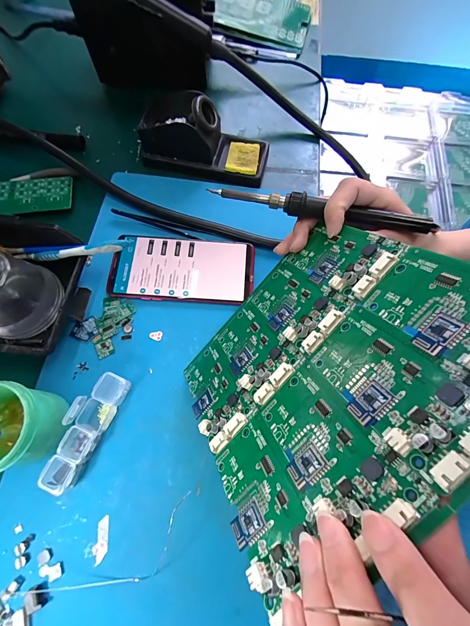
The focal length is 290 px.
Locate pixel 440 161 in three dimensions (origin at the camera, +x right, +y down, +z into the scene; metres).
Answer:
(0.507, -0.375, 0.725)

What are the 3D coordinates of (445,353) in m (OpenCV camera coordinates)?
(0.099, 0.019, 0.138)

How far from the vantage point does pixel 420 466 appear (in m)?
0.124

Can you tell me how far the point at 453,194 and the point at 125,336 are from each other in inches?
31.09

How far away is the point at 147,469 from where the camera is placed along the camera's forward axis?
10.03 inches

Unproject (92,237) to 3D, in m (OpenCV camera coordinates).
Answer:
(-0.164, -0.087, 0.338)

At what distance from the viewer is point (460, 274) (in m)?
0.151

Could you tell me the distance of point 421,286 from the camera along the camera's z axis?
0.537ft

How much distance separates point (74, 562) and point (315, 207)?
0.346 m

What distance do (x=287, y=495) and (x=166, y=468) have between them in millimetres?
137

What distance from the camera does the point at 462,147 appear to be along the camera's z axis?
0.745 m

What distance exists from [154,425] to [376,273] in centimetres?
22.3

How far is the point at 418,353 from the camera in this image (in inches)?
5.78

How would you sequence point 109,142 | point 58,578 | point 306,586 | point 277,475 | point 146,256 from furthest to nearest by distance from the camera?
point 109,142, point 146,256, point 58,578, point 277,475, point 306,586

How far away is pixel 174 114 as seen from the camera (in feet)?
1.224

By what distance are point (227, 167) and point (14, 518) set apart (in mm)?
406

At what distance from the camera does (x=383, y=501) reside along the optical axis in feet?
0.416

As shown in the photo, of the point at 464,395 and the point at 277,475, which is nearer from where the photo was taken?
the point at 464,395

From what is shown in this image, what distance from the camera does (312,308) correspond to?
0.210m

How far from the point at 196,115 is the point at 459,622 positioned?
400 mm

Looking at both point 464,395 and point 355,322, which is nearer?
point 464,395

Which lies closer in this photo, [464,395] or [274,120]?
[464,395]

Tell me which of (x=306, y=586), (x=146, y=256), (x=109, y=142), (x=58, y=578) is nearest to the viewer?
(x=306, y=586)
